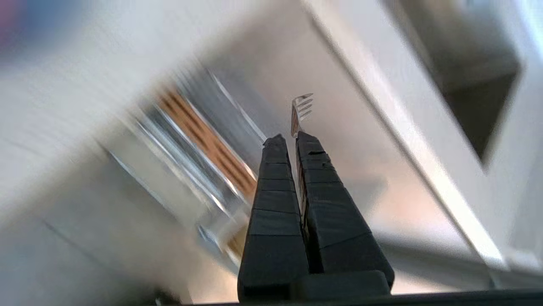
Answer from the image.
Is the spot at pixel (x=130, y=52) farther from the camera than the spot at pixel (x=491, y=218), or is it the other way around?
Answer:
the spot at pixel (x=491, y=218)
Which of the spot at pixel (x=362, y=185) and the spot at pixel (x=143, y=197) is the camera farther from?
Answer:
the spot at pixel (x=143, y=197)
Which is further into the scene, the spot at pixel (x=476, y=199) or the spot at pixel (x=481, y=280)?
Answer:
the spot at pixel (x=481, y=280)
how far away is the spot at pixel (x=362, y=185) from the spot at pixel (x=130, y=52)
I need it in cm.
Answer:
~60 centimeters
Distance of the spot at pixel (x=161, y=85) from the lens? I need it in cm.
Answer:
~27 centimeters
